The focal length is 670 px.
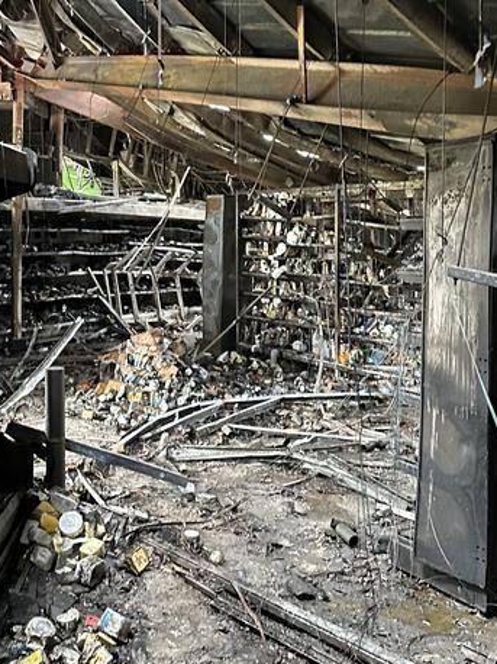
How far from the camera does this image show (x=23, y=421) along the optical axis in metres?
6.54

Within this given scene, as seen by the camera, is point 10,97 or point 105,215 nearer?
point 10,97

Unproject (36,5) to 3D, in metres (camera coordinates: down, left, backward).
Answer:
(-2.07, 1.34, -3.95)

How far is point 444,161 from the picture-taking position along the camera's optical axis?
358 centimetres

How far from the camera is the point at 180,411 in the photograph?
22.2ft

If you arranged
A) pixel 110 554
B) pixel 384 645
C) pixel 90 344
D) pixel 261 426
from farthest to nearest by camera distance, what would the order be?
pixel 90 344, pixel 261 426, pixel 110 554, pixel 384 645

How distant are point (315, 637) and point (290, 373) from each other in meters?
5.36

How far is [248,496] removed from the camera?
5.06 m

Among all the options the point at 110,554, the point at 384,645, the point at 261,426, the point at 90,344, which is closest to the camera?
the point at 384,645

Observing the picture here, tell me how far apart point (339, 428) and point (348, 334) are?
1.88 metres

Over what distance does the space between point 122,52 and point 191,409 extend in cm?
353

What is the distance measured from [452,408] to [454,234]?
92cm

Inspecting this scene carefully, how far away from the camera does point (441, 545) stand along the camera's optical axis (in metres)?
3.82

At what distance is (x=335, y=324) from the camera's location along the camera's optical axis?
26.9 feet

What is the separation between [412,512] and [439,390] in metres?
1.30

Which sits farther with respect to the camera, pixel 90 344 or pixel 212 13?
pixel 90 344

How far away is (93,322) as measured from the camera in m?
9.59

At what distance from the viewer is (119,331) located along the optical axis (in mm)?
9832

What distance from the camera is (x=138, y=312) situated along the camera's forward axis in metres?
10.1

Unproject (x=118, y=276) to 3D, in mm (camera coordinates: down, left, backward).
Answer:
(-853, 1982, -9865)

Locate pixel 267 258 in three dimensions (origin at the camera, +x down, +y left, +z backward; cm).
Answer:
(-102, -24, -911)

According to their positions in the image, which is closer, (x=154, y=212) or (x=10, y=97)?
(x=10, y=97)

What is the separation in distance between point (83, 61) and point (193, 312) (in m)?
6.02
